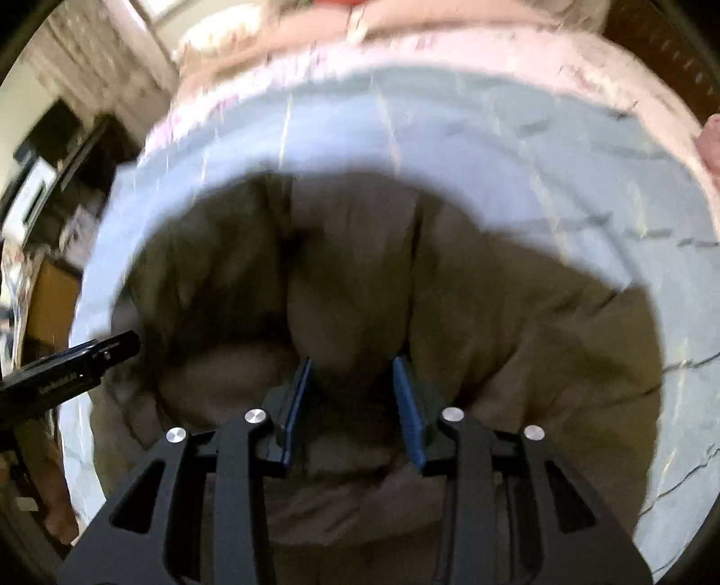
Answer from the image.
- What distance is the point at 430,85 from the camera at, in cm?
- In camera coordinates, the point at 430,85 has a depth of 34.8 centimeters.
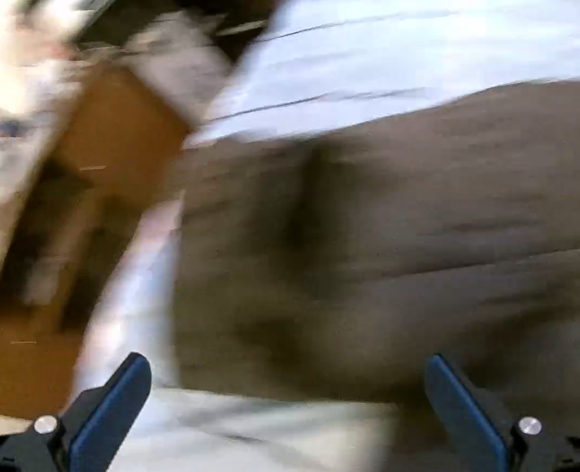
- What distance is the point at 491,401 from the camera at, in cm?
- In camera coordinates, the point at 491,401 has a depth of 7.4 centimeters.
